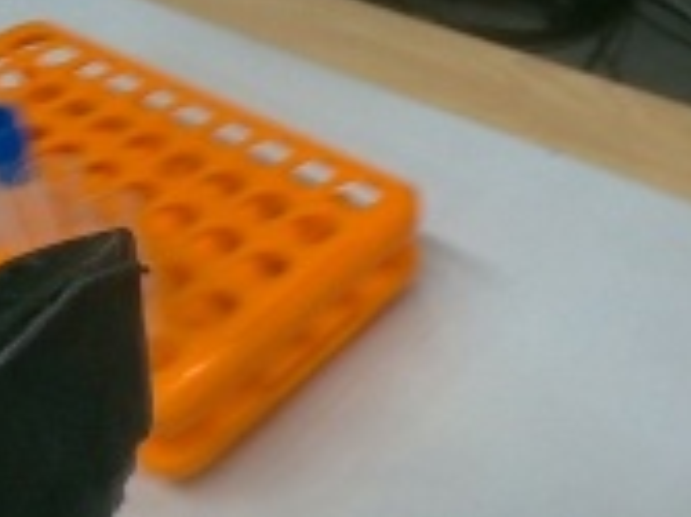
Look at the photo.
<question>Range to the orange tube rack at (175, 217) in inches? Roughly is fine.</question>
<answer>about 13 in</answer>
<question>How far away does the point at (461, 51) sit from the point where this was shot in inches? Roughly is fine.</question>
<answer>about 21 in</answer>
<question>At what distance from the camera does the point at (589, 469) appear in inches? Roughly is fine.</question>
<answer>about 11 in</answer>
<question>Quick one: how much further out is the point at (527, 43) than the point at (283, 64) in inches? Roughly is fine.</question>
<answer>about 47 in</answer>
